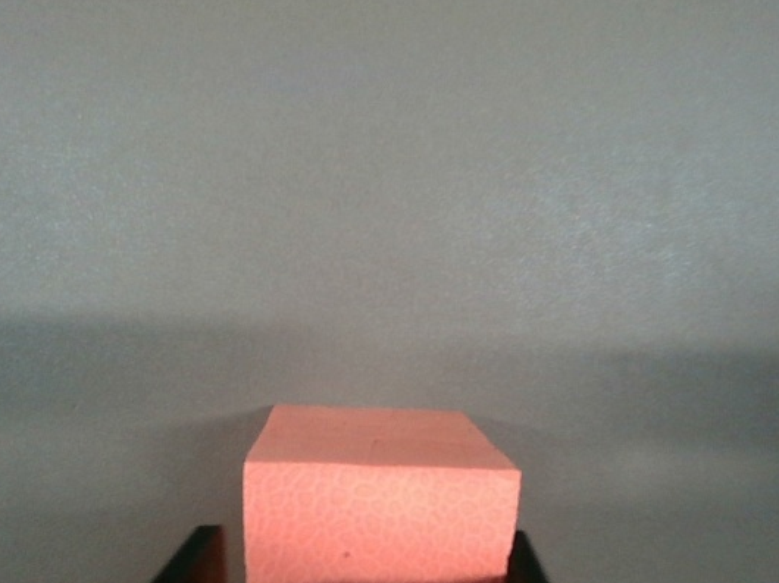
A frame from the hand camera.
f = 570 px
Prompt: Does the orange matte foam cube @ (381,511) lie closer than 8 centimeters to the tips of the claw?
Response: yes

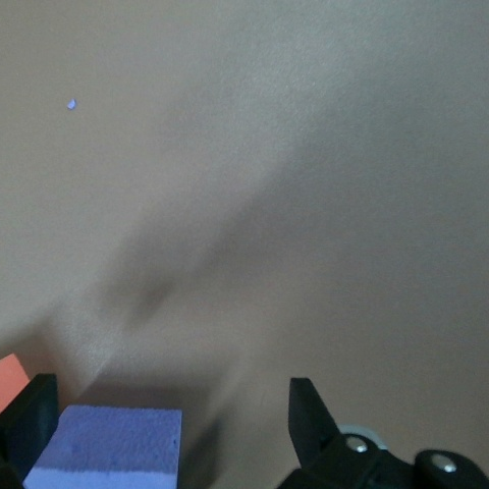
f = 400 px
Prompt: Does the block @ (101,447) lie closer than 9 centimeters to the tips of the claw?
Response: yes

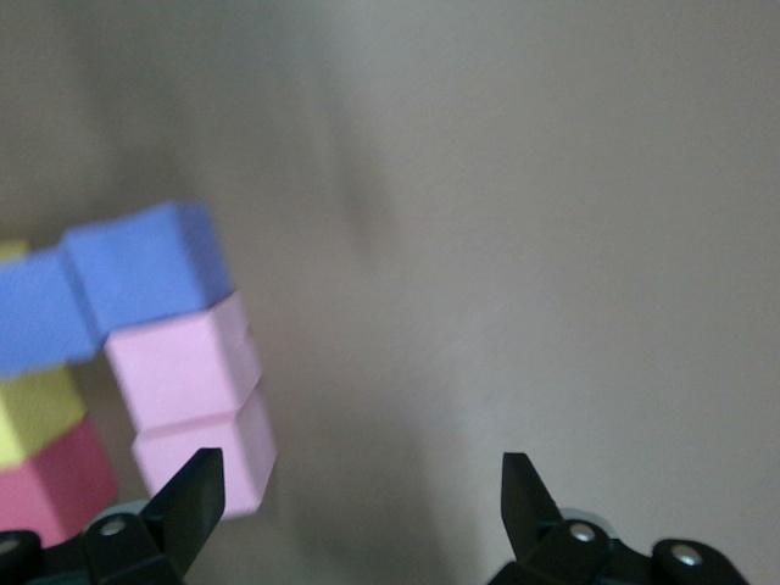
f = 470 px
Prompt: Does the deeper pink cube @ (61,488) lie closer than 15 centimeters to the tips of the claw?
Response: no

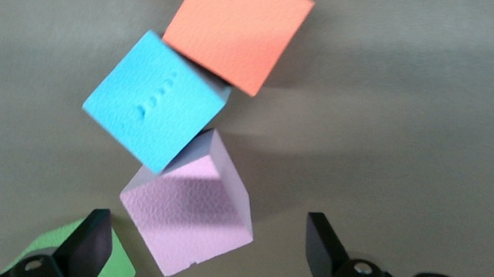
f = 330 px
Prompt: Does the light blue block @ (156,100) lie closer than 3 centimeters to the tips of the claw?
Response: no

